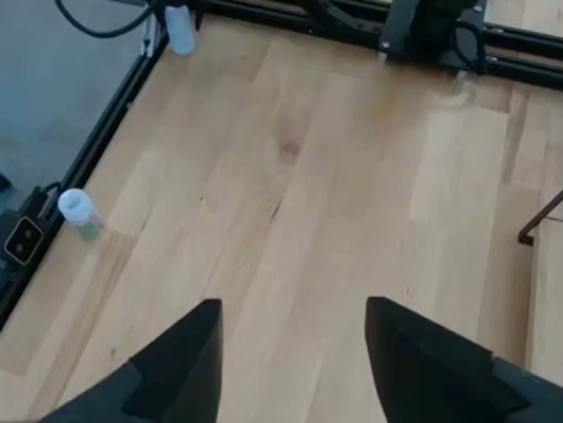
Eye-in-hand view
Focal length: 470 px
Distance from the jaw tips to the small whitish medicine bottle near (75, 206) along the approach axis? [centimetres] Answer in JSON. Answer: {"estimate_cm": 38.2}
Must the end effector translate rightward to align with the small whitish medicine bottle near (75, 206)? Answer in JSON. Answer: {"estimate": false}
